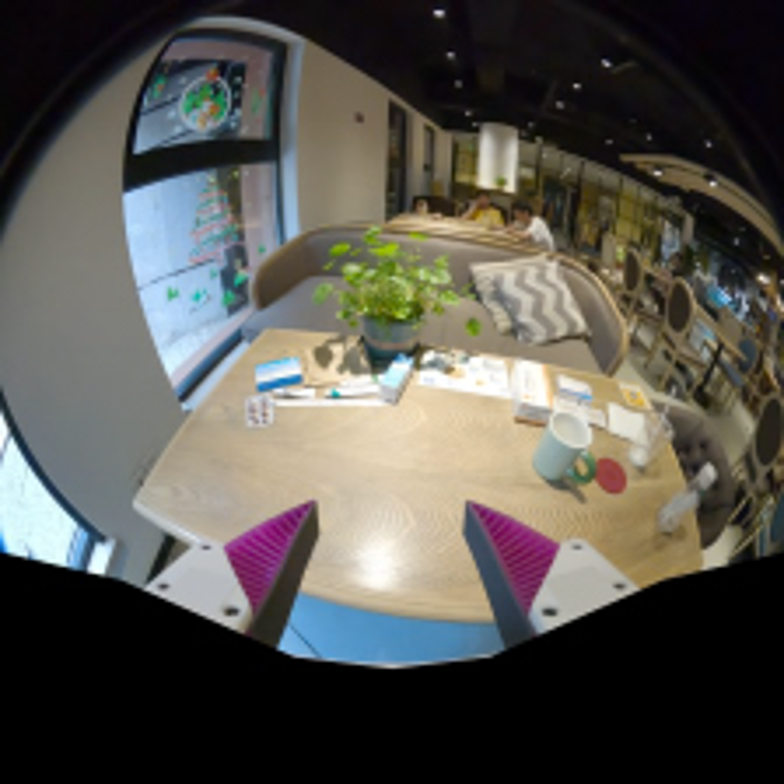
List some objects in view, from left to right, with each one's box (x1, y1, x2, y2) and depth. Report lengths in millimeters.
- gray sofa: [242, 224, 626, 374], 1445 mm
- white card: [245, 392, 273, 427], 599 mm
- potted green plant: [312, 228, 476, 360], 604 mm
- white paper sheet: [416, 357, 511, 399], 701 mm
- chevron patterned pillow: [469, 256, 550, 332], 1402 mm
- chevron patterned pillow: [494, 262, 592, 346], 1246 mm
- white box: [511, 360, 553, 424], 605 mm
- light blue mug: [532, 413, 595, 483], 494 mm
- red round coaster: [595, 458, 626, 494], 478 mm
- wooden chair: [620, 248, 662, 340], 2049 mm

